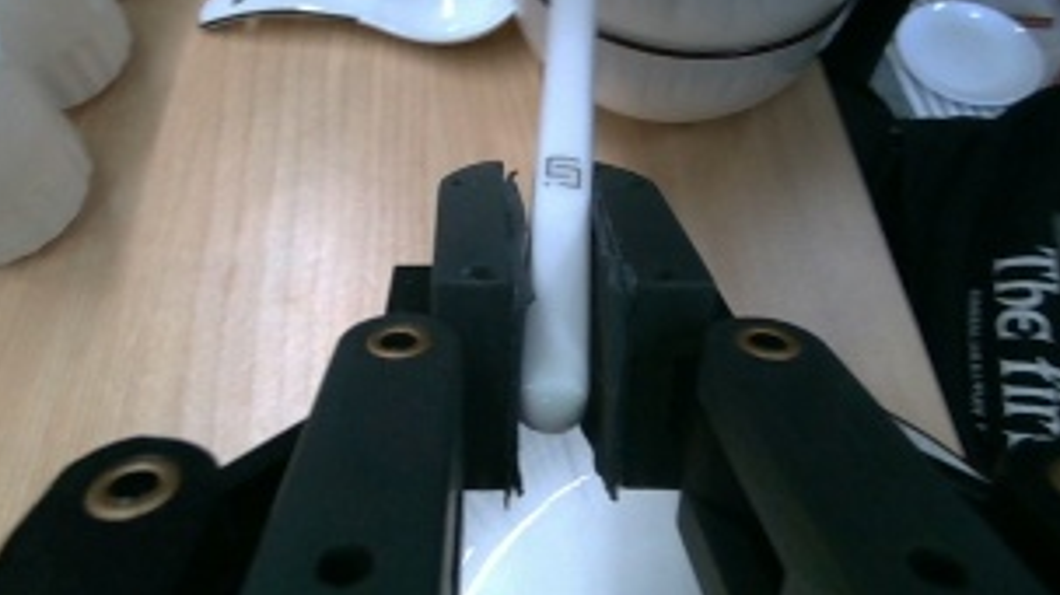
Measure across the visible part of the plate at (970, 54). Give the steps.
Real size: about 20.0 cm
Edge pixels: (900, 52), (1040, 52)
Apparent size = 1040 - 900 = 140 px
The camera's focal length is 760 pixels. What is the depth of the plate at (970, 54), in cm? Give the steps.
Depth = focal length * real size / apparent size = 760 * 20.0 / 140 = 108.6 cm
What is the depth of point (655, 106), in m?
0.24
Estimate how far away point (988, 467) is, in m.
0.25
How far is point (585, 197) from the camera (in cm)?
10.1
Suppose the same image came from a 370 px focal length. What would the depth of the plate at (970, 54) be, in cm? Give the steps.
Depth = focal length * real size / apparent size = 370 * 20.0 / 140 = 52.9 cm
